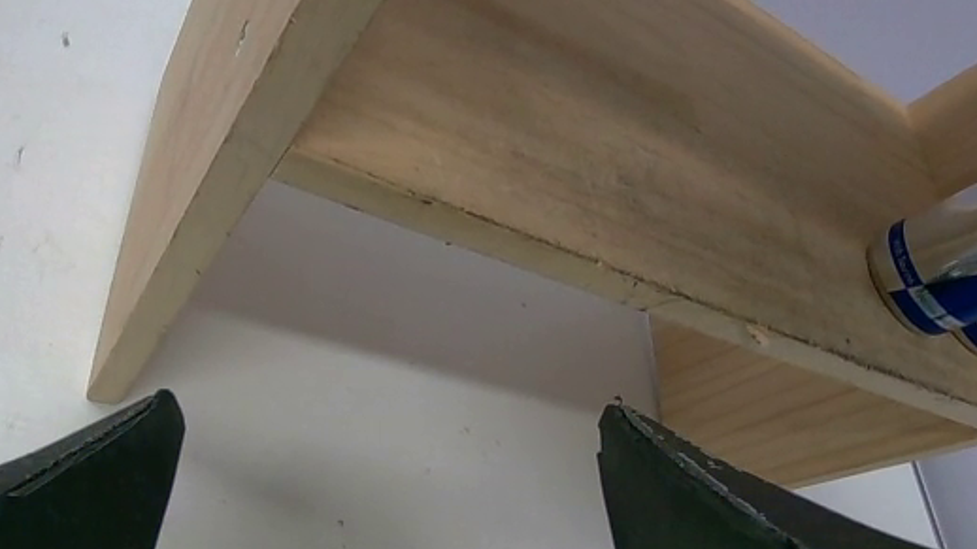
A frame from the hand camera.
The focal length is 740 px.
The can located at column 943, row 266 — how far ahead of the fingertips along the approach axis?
5.4 in
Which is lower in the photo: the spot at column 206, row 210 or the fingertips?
The fingertips
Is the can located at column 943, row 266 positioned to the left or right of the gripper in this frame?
Right
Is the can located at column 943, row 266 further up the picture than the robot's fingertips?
Yes
